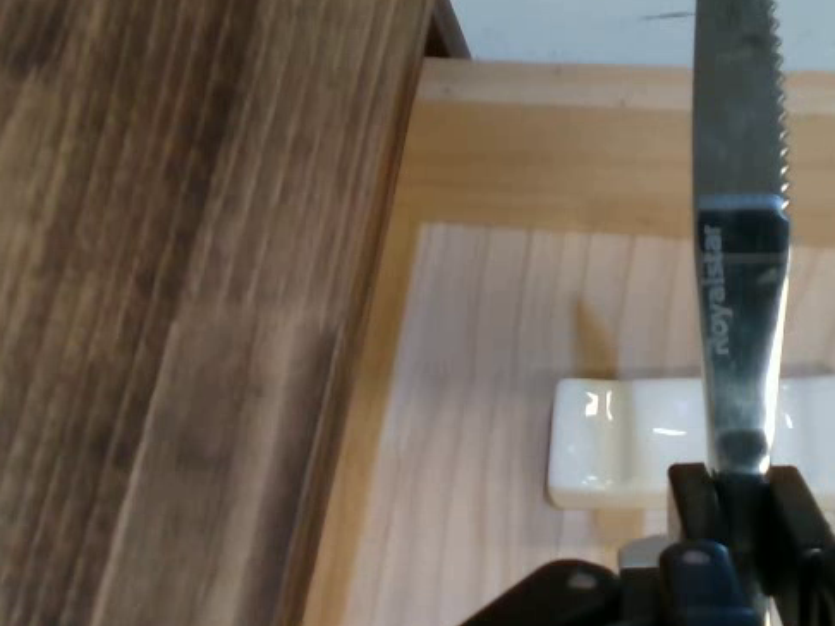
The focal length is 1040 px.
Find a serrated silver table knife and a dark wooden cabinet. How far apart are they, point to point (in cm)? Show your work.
Serrated silver table knife: pixel (739, 260), depth ~ 16.8 cm
Dark wooden cabinet: pixel (155, 329), depth ~ 29.0 cm
Difference across the image ~ 14.0 cm
Depth difference = 29.0 - 16.8 = 12.2 cm
Distance = sqrt(difference across the image**2 + depth difference**2) = sqrt(14.0**2 + 12.2**2) = 18.6 cm
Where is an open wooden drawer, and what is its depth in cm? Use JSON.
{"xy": [516, 157], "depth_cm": 35.5}
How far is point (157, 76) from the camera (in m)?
0.322
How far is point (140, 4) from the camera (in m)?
0.333
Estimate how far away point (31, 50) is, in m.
0.333
